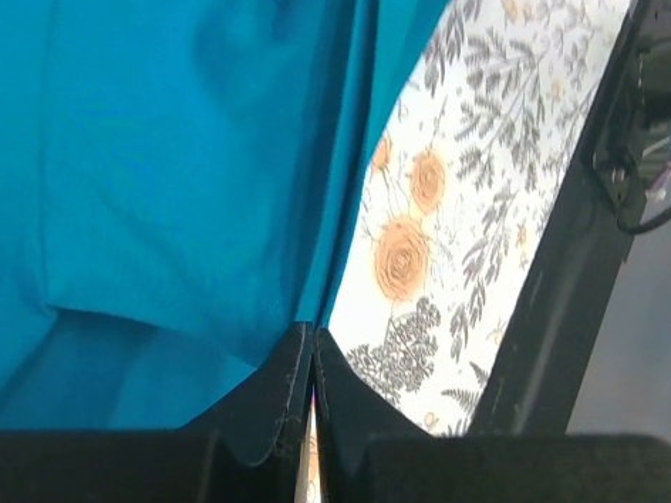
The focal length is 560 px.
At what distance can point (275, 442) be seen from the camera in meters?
0.07

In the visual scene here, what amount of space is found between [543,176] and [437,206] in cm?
11.0

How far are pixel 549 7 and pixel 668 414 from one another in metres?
0.45

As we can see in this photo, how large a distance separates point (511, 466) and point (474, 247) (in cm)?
28.9

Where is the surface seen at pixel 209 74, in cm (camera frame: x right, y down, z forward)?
(-4.1, -5.7, 18.0)

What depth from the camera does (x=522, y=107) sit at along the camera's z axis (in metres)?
0.34

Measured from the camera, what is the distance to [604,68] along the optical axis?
40.6cm

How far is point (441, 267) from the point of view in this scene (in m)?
0.29

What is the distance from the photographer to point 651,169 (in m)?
0.47

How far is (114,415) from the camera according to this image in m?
0.16

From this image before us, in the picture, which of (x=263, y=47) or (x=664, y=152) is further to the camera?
(x=664, y=152)

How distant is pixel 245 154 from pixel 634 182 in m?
0.37

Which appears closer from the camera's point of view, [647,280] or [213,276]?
[213,276]

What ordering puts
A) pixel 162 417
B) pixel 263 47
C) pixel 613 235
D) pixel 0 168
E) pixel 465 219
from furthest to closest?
pixel 613 235 → pixel 465 219 → pixel 263 47 → pixel 162 417 → pixel 0 168

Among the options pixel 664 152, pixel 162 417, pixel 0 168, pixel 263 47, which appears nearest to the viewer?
pixel 0 168

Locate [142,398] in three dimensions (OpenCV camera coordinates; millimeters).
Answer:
(-58, 44, 163)

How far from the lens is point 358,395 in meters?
0.09

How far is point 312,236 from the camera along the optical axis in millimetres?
193

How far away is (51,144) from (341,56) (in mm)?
107

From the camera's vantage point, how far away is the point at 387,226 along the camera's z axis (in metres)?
0.26

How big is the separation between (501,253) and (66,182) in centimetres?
25.2

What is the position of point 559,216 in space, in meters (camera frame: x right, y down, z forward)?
(0.149, -0.023, 0.378)
